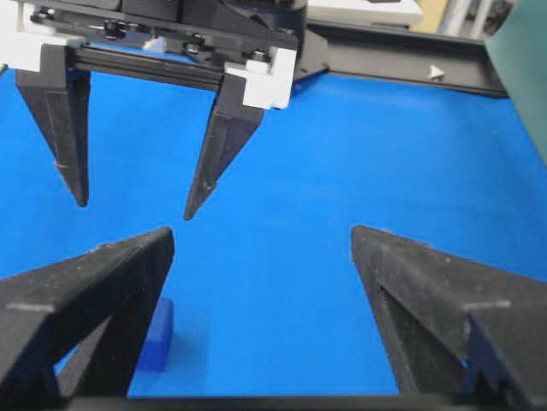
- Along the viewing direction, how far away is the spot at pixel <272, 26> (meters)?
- 0.698 meters
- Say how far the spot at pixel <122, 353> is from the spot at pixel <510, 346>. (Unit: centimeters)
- 8.1 centimeters
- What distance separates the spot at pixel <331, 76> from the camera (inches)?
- 29.9 inches
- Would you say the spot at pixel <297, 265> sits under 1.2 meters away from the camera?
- yes
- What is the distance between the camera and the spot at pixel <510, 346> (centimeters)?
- 7.9 centimeters
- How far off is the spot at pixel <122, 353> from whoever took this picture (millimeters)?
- 123 millimeters
